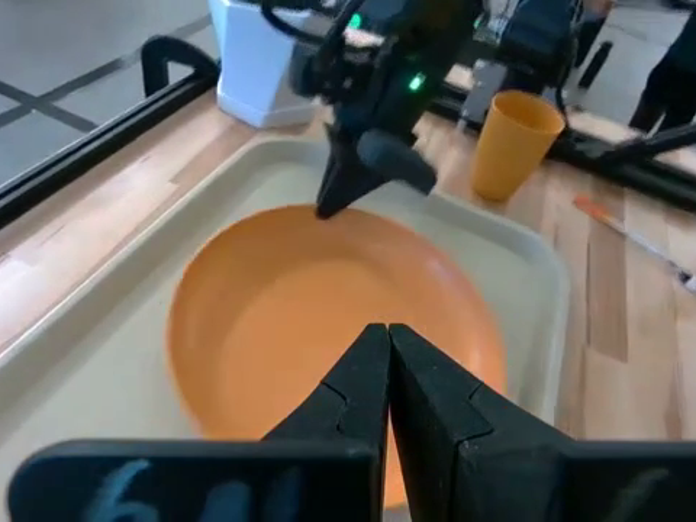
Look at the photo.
Q1. If you covered the right half of this photo with your hand, would most of the cup still be visible?
A1. No.

Q2. To tow the cup further from the centre of the photo, which side of it should the rope be tied to, right or left?
A2. Right.

